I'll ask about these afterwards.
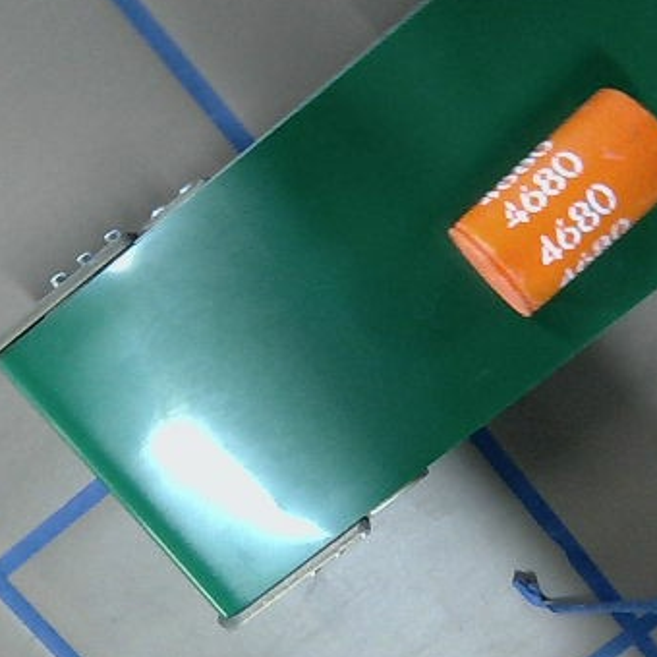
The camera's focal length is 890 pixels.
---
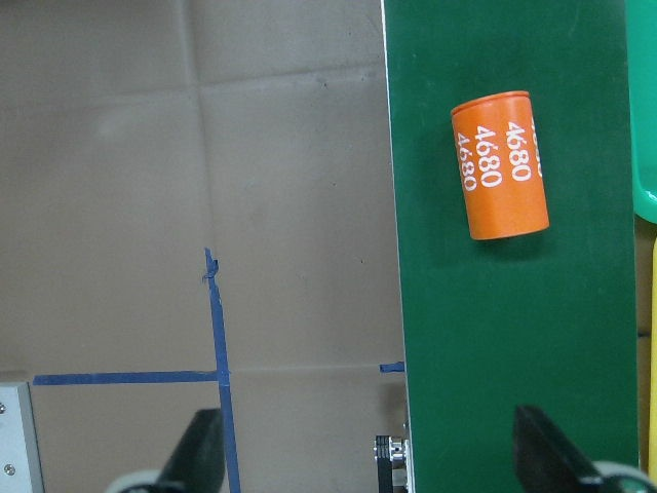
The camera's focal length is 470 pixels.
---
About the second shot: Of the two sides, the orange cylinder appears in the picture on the right.
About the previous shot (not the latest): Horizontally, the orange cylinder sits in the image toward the right.
